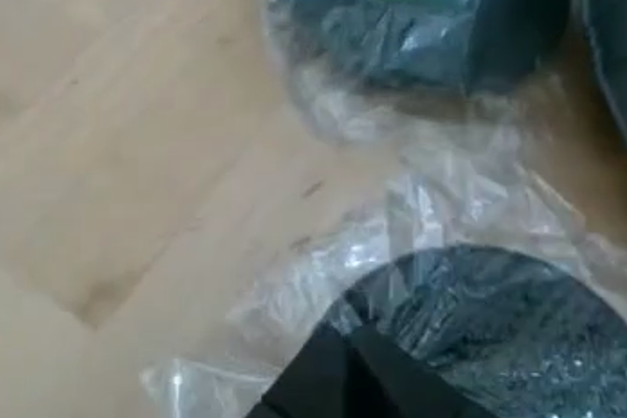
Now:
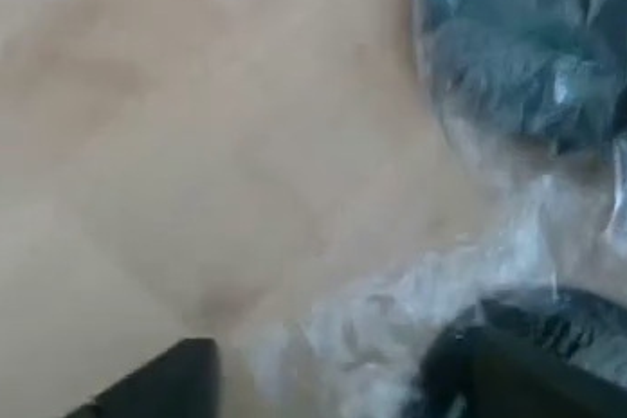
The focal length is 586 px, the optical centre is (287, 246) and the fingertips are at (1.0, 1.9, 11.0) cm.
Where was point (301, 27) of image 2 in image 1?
[161, 30]
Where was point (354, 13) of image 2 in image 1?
[212, 8]
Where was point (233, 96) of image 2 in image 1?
[99, 102]
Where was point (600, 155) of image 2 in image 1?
[464, 97]
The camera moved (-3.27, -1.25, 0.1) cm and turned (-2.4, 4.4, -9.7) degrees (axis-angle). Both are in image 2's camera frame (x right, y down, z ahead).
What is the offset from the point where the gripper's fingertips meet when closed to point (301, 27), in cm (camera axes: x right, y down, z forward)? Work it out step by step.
In image 1: (161, 30)
Lens distortion: small
Without the rotation = (161, 30) rotated by (2.4, -4.4, 9.7) degrees = (153, -25)
Disparity in x = 153 − 301 = -148 px
Pixels from centre = 153 − 287 = -134 px
Depth = (focal length × move right − pixels from centre × move ahead) / disparity = (586 × (-3.27) − (-134) × 0.1) / (-148) = (-1916.22 − (-13.4)) / (-148) = -1902.82 / (-148) = 12.9 cm
Right of the camera = (x − centre x) × depth / focal length = (301 − 287) × 12.9 / 586 = 0.3 cm
Down from the camera = (y − centre y) × depth / focal length = (27 − 246) × 12.9 / 586 = -4.8 cm
Offset = (right, down, depth) − fingertips = (0.3, -4.8, 12.9) − (1.0, 1.9, 11.0) = (-0.7, -6.7, 1.9) cm
Is that point where the fingertips would close? no
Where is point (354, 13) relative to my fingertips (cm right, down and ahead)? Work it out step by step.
In image 1: (212, 8)
Lens distortion: small
Without the rotation = (212, 8) rotated by (2.4, -4.4, 9.7) degrees = (209, -37)
Disparity in x = 209 − 354 = -145 px
Pixels from centre = 209 − 287 = -78 px
Depth = (focal length × move right − pixels from centre × move ahead) / disparity = (586 × (-3.27) − (-78) × 0.1) / (-145) = (-1916.22 − (-7.8)) / (-145) = -1908.42 / (-145) = 13.2 cm
Right of the camera = (x − centre x) × depth / focal length = (354 − 287) × 13.2 / 586 = 1.5 cm
Down from the camera = (y − centre y) × depth / focal length = (13 − 246) × 13.2 / 586 = -5.2 cm
Offset = (right, down, depth) − fingertips = (1.5, -5.2, 13.2) − (1.0, 1.9, 11.0) = (0.5, -7.1, 2.2) cm
Is that point where the fingertips would close? no
